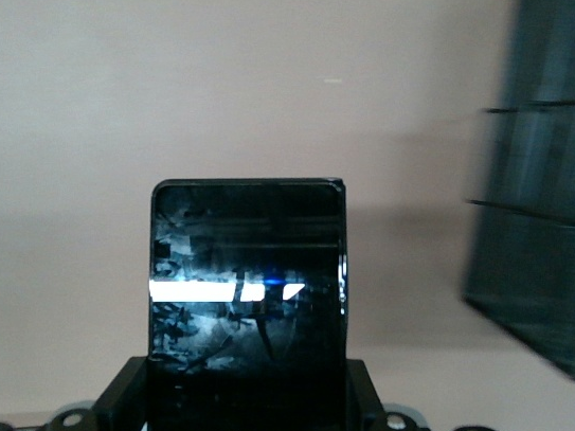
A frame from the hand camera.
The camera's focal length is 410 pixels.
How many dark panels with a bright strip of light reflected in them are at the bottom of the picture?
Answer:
There is one.
How far off is the spot located at 249,311 from whoever took this picture?
Answer:
~15.0 centimetres
camera to the spot at pixel 121,72 distance pls
Answer:
~35.6 centimetres
Work out whether the spot at pixel 217,349 or the spot at pixel 79,228 is the more distant one.
Answer:
The spot at pixel 79,228
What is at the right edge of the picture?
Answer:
It is a dark, blue-grey object with thin black lines across it, tilted and blurry.
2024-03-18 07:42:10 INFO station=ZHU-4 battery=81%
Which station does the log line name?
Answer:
The log line names station ZHU-4.
Could you estimate how far the spot at pixel 303,233 is from the camera?
Answer:
~15.0 centimetres
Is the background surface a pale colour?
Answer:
Yes, it's pale.
